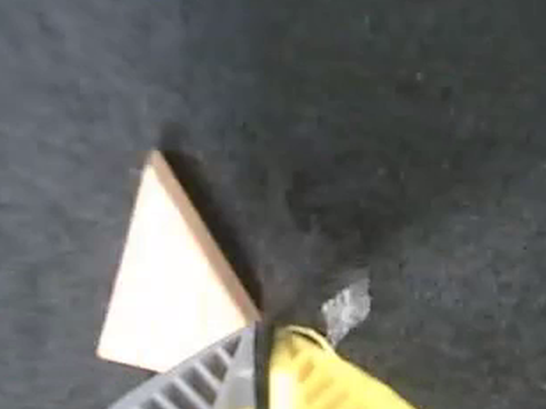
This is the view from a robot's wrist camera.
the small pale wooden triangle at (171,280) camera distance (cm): 12.5
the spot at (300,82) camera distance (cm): 11.2
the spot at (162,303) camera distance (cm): 12.7
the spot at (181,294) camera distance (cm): 12.6
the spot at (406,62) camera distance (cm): 11.1
